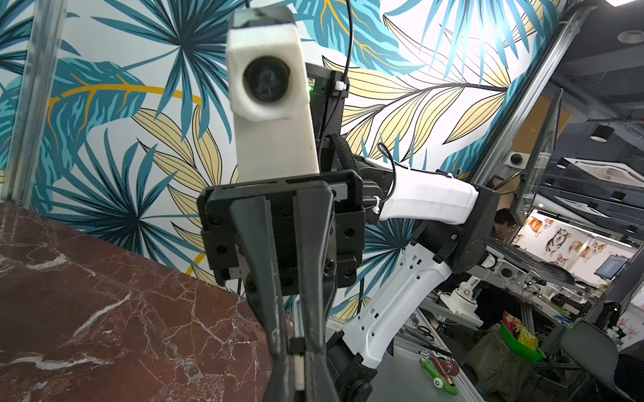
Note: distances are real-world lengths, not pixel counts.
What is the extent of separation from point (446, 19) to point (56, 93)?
89.6 centimetres

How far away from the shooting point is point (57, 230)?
55.0cm

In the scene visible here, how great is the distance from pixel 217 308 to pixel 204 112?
0.43 m

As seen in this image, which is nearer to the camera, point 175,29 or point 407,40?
point 175,29

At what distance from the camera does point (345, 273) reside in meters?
0.18

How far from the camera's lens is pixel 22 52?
51.7 cm

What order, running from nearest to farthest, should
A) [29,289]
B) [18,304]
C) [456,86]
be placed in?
[18,304], [29,289], [456,86]

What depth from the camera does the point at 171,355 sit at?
43.7cm

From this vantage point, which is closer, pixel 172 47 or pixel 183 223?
pixel 172 47

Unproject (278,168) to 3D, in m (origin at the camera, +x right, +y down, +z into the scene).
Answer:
(-0.028, -0.019, 0.169)

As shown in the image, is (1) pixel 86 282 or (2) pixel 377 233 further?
(2) pixel 377 233

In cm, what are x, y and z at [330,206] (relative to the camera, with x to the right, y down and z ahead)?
(0.3, 0.3, 14.3)

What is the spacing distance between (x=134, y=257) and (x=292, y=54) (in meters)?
0.67

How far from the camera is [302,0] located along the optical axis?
1.973 ft

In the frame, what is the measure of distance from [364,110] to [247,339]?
1.809 ft

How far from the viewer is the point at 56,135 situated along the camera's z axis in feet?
1.94

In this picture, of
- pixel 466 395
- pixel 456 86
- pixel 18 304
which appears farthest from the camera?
pixel 466 395

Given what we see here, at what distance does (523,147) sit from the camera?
0.72 metres

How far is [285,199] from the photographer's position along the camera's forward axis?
15.0 centimetres

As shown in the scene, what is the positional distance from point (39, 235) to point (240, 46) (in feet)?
2.26

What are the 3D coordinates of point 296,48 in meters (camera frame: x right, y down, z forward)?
(-0.012, -0.060, 0.117)

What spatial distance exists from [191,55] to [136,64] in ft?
0.41

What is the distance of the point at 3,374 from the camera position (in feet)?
0.98
